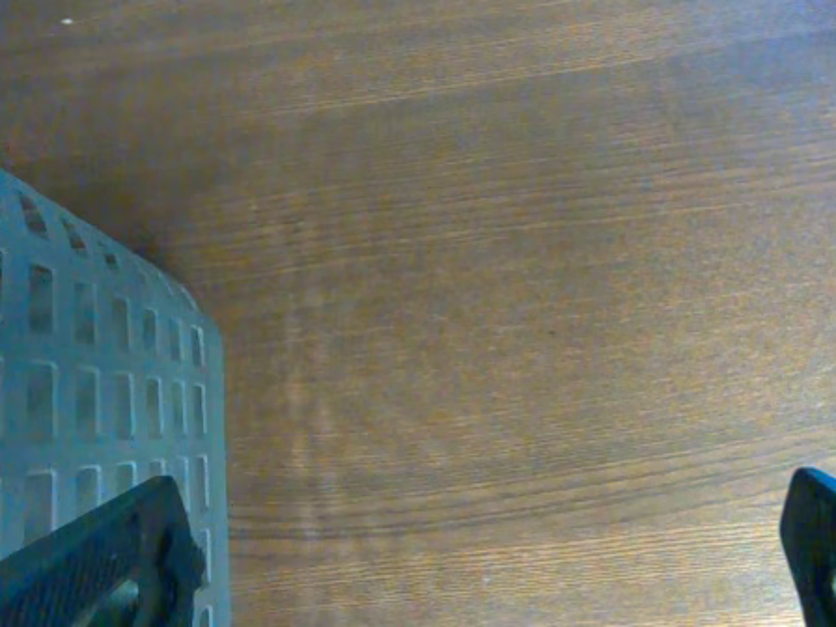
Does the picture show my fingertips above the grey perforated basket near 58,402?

No

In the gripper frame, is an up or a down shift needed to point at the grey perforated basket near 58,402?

Down

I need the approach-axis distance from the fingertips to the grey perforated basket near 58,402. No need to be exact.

About 4 inches

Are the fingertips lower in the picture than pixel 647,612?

No

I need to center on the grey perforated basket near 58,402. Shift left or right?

Left

